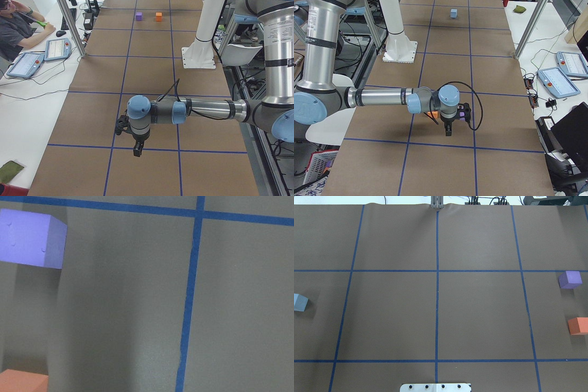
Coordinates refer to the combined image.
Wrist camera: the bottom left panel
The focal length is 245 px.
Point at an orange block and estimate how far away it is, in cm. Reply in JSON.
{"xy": [10, 389], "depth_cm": 28.3}
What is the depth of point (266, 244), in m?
0.32
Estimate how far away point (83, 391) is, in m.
0.34
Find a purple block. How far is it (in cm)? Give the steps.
Position in the image: (28, 237)
Edges: (26, 264), (34, 212)
Span in the image = sqrt((34 - 26)^2 + (264 - 212)^2) = 53 px
Real span ≈ 5.9 cm
Depth = focal length * real span / span in the image = 245 * 5.9 / 53 = 27.3 cm
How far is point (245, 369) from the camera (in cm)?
32.0
